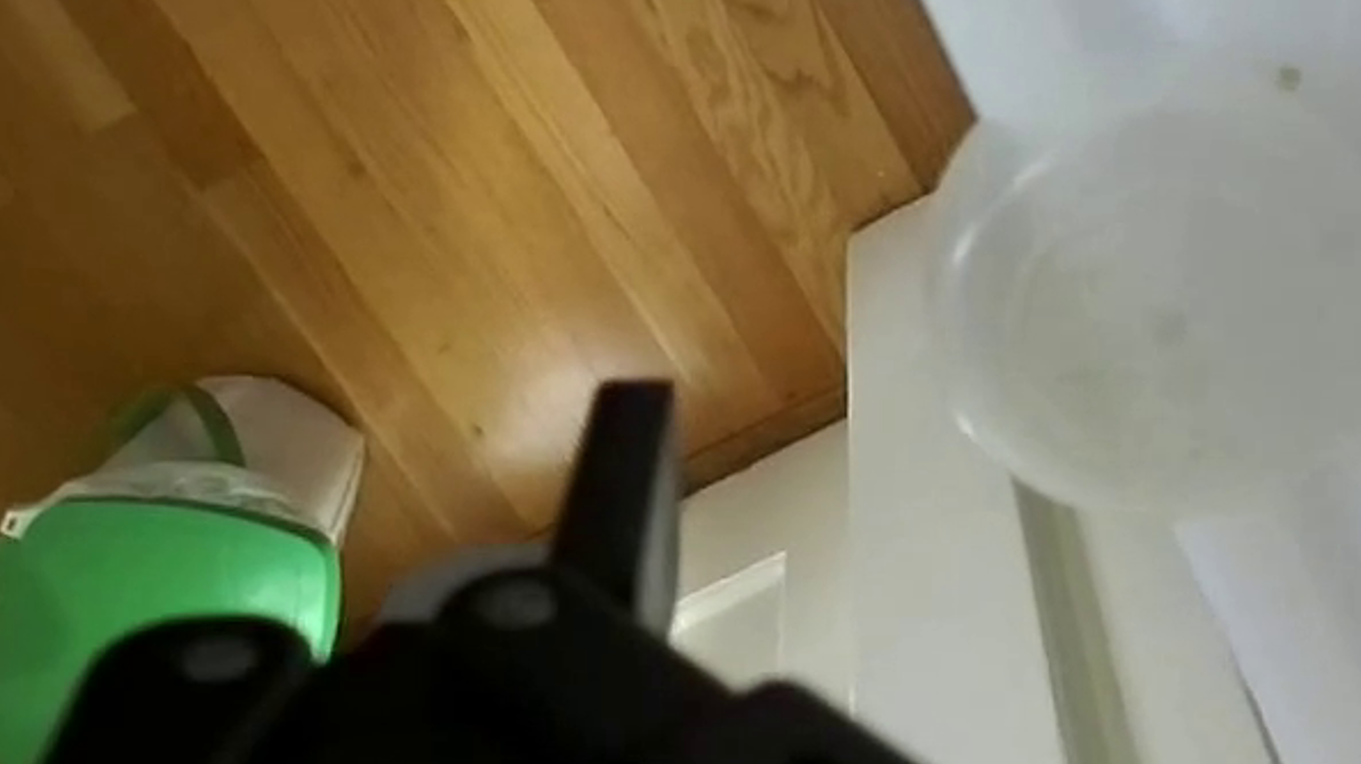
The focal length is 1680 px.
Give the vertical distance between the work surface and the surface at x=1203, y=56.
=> ~0.0 inches
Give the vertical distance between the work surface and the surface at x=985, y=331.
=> ~0.6 inches
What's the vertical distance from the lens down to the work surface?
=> ~6.5 inches
